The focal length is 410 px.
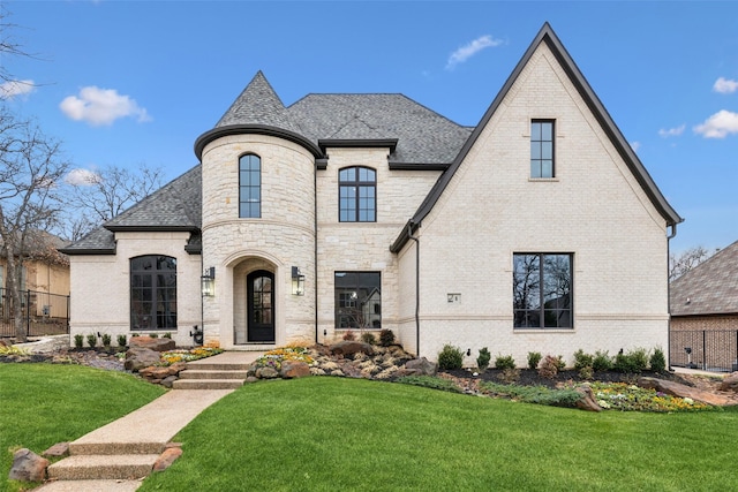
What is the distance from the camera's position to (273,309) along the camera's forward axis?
15500 mm

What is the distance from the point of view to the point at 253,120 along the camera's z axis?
13.8 metres

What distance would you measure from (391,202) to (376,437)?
10985mm

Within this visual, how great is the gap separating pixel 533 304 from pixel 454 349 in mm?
2870

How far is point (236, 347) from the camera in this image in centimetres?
1373

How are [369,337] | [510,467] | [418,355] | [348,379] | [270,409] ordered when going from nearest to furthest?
[510,467]
[270,409]
[348,379]
[418,355]
[369,337]

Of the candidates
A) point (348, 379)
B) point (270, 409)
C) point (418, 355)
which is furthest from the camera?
point (418, 355)

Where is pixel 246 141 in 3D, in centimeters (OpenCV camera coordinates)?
(-413, -353, 1370)

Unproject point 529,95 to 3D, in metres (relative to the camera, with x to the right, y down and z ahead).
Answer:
(4.98, -4.68, 12.62)

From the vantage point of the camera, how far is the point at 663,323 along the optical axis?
12.3 metres

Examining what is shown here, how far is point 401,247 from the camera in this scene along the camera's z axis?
48.4 ft

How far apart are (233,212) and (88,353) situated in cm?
709

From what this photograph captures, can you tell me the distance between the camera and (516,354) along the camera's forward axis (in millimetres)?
12109

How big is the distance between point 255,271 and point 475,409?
403 inches

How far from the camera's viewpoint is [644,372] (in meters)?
11.8

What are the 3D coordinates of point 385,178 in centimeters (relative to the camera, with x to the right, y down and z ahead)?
(65, -264, 1583)

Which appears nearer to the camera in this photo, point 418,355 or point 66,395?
point 66,395

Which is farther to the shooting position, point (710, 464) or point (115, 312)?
point (115, 312)

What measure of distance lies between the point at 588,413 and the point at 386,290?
855 cm

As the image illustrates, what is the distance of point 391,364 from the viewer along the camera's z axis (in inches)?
453

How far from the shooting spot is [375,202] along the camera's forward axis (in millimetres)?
15898

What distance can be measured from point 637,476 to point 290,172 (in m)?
12.3

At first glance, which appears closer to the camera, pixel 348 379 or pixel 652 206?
pixel 348 379
